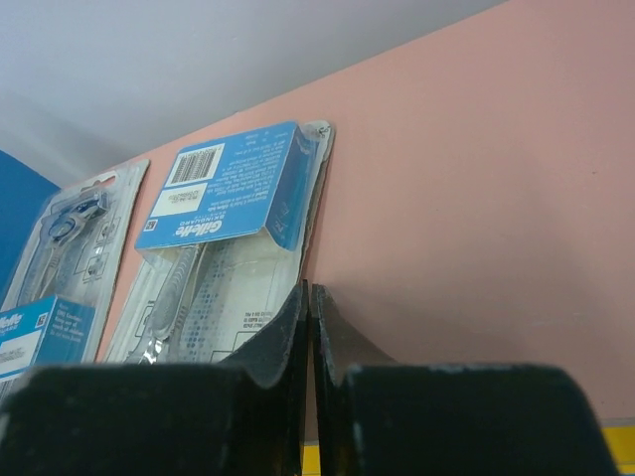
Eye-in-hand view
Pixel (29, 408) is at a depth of 3.2 cm.
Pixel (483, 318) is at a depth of 12.1 cm.
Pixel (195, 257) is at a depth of 17.6 cm.
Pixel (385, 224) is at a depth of 15.7 cm.
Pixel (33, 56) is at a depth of 25.2 cm.
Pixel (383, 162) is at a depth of 17.5 cm.
